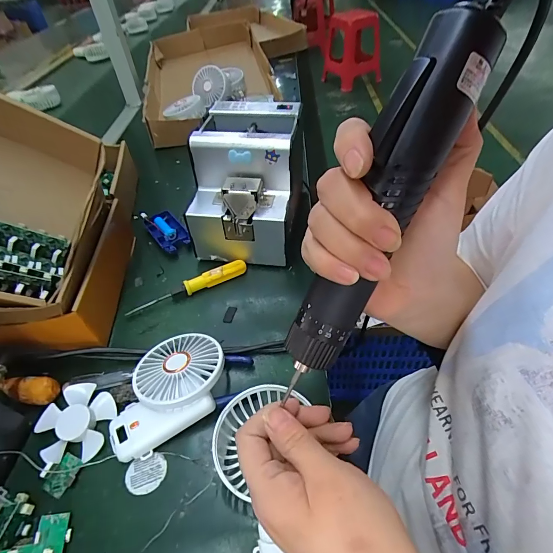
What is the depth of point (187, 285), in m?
0.431
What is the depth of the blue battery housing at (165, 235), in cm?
52.3
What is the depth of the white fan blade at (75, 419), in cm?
33.0
